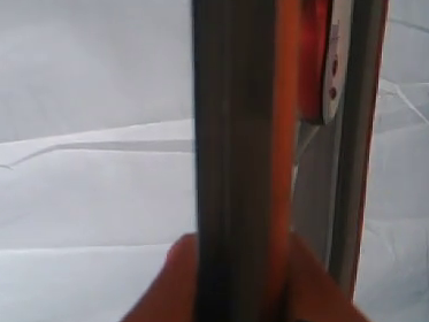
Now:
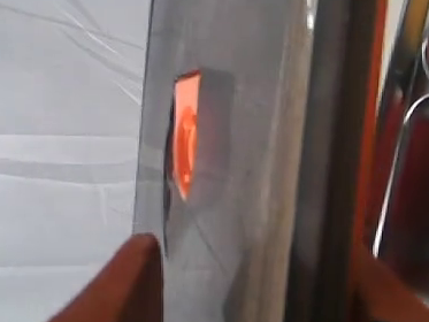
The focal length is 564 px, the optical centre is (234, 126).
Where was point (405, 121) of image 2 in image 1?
out of view
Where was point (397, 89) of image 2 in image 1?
out of view
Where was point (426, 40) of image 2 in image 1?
out of view
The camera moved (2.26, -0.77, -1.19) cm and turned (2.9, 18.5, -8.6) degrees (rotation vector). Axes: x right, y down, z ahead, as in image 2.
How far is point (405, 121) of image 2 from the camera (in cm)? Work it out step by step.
Match in image 1: out of view, so can't triangulate
Depth ≈ 30.7 cm
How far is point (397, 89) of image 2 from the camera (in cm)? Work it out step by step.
Match in image 1: out of view, so can't triangulate
Depth ≈ 30.6 cm
